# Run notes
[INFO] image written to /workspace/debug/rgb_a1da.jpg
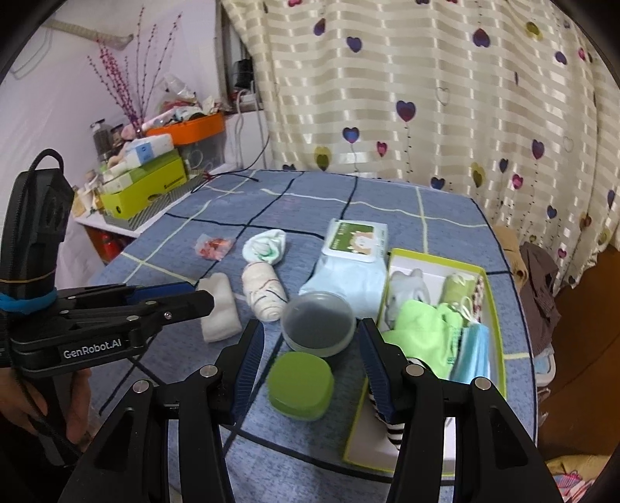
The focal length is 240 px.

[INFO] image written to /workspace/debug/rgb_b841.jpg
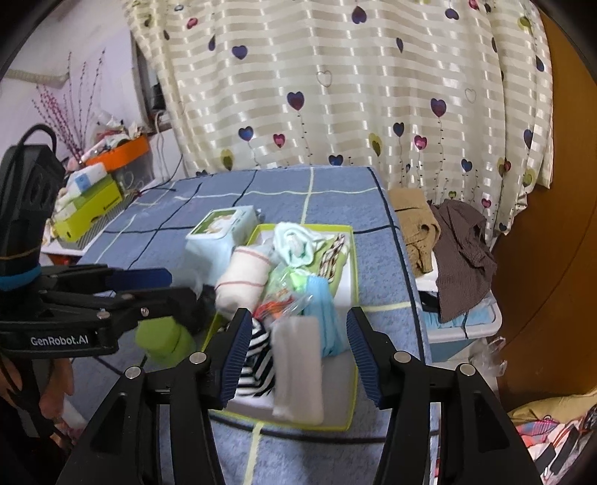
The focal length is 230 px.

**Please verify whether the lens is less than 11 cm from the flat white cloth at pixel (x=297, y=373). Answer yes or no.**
No.

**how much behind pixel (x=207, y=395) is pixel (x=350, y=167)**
54.6 cm.

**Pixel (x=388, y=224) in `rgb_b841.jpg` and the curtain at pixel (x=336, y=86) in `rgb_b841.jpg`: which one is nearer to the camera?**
Pixel (x=388, y=224) in `rgb_b841.jpg`.

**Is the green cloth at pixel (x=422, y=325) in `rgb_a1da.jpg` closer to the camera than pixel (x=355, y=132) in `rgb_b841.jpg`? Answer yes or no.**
Yes.

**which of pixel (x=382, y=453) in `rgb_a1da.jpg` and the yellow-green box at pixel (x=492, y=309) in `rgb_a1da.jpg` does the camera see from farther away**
The yellow-green box at pixel (x=492, y=309) in `rgb_a1da.jpg`.

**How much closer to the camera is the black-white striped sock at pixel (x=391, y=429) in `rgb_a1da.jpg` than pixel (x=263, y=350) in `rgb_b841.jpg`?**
5.2 cm.

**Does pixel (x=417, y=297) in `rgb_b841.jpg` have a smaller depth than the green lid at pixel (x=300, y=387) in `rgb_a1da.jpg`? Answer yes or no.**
No.

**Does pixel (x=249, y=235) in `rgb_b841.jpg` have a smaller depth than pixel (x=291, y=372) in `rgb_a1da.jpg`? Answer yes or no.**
No.

